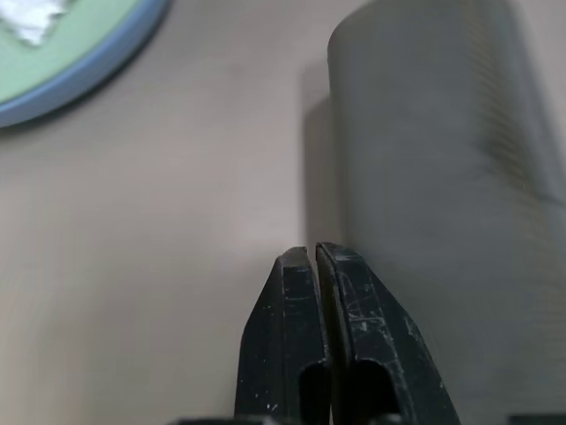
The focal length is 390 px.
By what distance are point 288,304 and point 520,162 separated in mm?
74

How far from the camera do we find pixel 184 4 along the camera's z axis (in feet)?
0.728

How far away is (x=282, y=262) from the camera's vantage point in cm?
8.5

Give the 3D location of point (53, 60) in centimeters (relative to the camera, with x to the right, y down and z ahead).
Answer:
(-13.0, -8.6, 21.3)

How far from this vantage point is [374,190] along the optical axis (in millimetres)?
110

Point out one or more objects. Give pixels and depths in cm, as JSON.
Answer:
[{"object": "blue plate", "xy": [108, 62], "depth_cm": 19.5}]

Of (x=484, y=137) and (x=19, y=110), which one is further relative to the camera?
(x=19, y=110)

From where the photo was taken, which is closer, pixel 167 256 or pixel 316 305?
pixel 316 305

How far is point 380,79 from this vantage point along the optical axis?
0.398ft

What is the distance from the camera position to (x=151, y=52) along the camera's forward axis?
0.217m

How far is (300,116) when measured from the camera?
0.626 feet

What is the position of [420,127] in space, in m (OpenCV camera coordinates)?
(0.039, -0.025, 0.111)

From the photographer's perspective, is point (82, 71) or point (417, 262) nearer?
point (417, 262)

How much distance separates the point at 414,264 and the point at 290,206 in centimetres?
8.7

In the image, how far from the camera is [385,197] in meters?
0.107

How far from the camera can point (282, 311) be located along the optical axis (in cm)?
7.0
